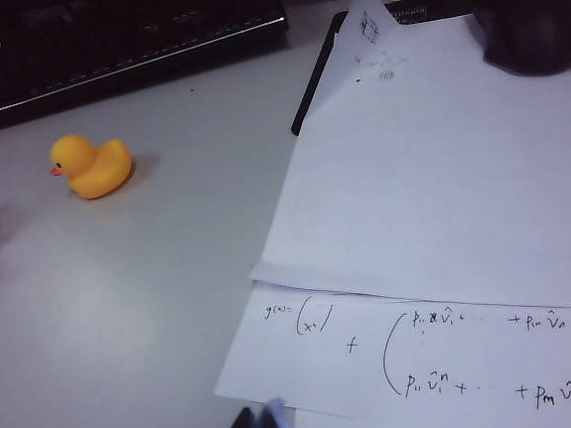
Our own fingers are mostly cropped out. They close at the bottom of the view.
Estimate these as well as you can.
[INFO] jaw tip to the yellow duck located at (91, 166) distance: 27.8 cm
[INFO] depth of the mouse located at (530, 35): 31.4 cm
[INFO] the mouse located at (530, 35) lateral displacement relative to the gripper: 16.5 cm to the right
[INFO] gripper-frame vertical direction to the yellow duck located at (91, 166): down
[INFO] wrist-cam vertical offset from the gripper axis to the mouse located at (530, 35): 3.7 cm up
